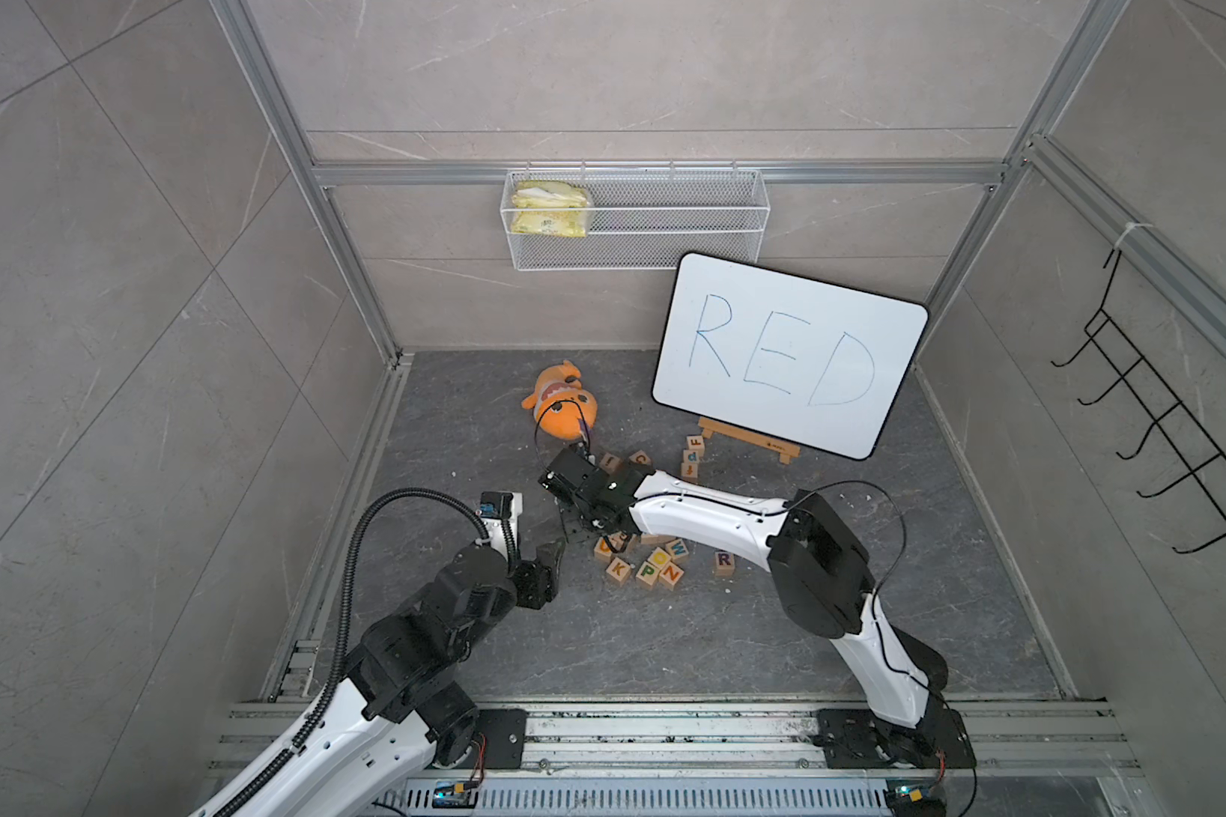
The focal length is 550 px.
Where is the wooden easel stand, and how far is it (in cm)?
(786, 451), 101.0 cm
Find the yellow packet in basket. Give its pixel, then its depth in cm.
(556, 210), 89.4 cm
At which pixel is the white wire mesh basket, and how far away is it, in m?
(583, 216), 0.894 m
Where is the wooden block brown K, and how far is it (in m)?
(618, 568), 0.881 m
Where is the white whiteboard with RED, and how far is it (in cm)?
(745, 347), 97.3 cm
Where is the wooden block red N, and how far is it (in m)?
(671, 574), 0.875 m
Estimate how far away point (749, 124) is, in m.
0.886
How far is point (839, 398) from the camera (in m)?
0.949
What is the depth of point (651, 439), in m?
1.077
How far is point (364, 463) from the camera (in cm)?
108.1
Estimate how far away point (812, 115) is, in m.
0.874
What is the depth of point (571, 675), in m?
0.810
